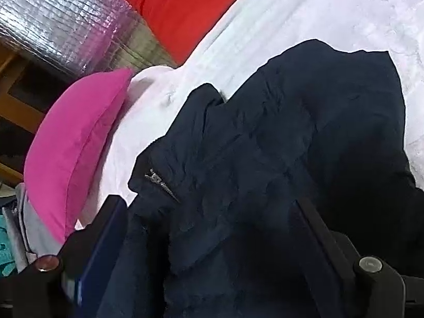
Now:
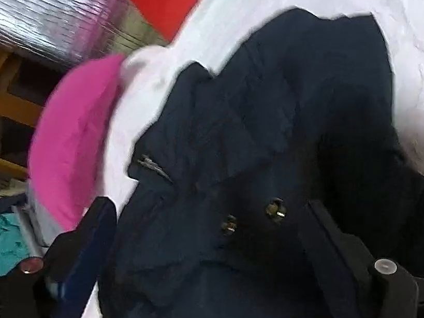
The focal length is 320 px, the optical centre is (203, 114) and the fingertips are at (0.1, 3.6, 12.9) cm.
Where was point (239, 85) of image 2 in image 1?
[255, 110]
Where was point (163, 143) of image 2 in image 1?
[171, 160]
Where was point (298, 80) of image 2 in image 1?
[317, 108]
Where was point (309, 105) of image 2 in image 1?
[325, 133]
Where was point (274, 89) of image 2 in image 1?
[292, 116]
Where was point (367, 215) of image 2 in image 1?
[373, 233]
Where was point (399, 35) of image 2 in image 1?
[412, 73]
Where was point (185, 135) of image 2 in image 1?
[194, 154]
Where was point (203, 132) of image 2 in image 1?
[214, 152]
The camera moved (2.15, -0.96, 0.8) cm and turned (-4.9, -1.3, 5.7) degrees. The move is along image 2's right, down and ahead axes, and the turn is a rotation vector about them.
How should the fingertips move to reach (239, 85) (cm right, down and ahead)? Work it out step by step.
Match in image 1: (255, 110)
Lens distortion: small
With the camera's turn undone = (255, 110) rotated by (4.9, 1.3, -5.7) degrees = (261, 77)
Parallax in x = 261 - 239 = 22 px
Pixels from centre = 261 - 203 = 58 px
Depth = (focal length · move right - pixels from centre · move ahead) / parallax = (320 · 2.15 - 58 · 0.8) / 22 = (688 - 46.4) / 22 = 641.6 / 22 = 29.2 cm
Right of the camera = (x - centre x) · depth / focal length = (239 - 203) · 29.2 / 320 = 3.3 cm
Down from the camera = (y - centre y) · depth / focal length = (85 - 114) · 29.2 / 320 = -2.6 cm
From the fingertips = (right, down, depth) - fingertips = (3.3, -2.6, 29.2) - (0.1, 3.6, 12.9) = (3.2, -6.2, 16.3) cm
Between the fingers? no
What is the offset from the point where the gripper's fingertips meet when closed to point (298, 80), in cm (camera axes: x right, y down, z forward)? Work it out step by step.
Match in image 1: (317, 108)
Lens distortion: too large to triangulate
Depth ≈ 21.6 cm
Right of the camera ≈ 6.7 cm
Down from the camera ≈ -2.4 cm
From the fingertips = (right, down, depth) - fingertips = (6.7, -2.4, 21.6) - (0.1, 3.6, 12.9) = (6.6, -6.0, 8.7) cm
Between the fingers? no
